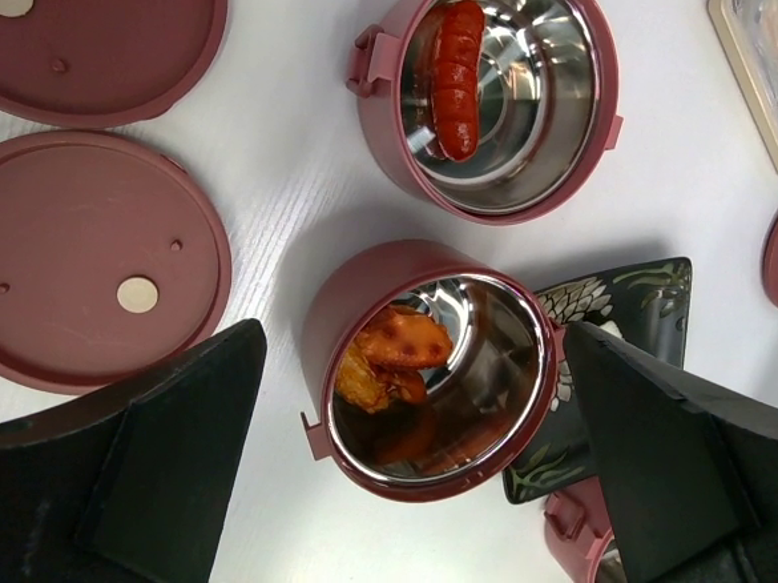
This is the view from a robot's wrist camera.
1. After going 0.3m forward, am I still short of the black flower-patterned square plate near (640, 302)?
No.
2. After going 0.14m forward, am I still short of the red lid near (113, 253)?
No.
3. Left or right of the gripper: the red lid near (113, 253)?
left
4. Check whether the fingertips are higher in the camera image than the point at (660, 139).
No.
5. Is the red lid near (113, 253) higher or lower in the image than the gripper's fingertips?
Higher.
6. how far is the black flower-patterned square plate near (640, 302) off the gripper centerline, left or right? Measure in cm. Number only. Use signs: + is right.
18.2
